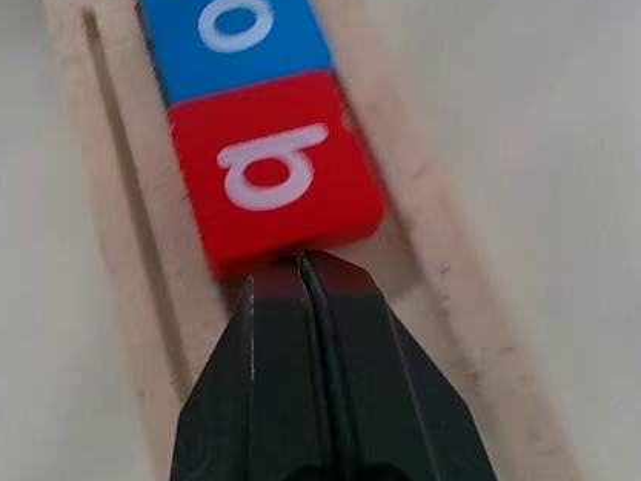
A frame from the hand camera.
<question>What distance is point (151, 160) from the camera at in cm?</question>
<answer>In camera coordinates, point (151, 160) has a depth of 10.9 centimetres.</answer>
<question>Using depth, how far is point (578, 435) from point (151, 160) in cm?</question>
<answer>The distance separating point (578, 435) and point (151, 160) is roughly 8.4 centimetres.</answer>
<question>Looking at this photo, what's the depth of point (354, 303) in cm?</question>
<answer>The range from the camera to point (354, 303) is 7.9 centimetres.</answer>
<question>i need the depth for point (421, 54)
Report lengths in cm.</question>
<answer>Point (421, 54) lies at roughly 12.3 centimetres from the camera.</answer>
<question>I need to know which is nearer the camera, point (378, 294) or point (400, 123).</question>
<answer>The nearer to the camera, of point (378, 294) and point (400, 123), is point (378, 294).</answer>
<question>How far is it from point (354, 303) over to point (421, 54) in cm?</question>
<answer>Point (354, 303) and point (421, 54) are 6.5 centimetres apart.</answer>
